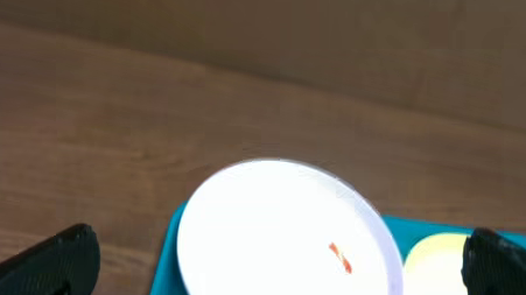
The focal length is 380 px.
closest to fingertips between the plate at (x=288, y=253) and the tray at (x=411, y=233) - the plate
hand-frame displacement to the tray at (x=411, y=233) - right 13.0 cm, down 20.5 cm, forward 21.5 cm
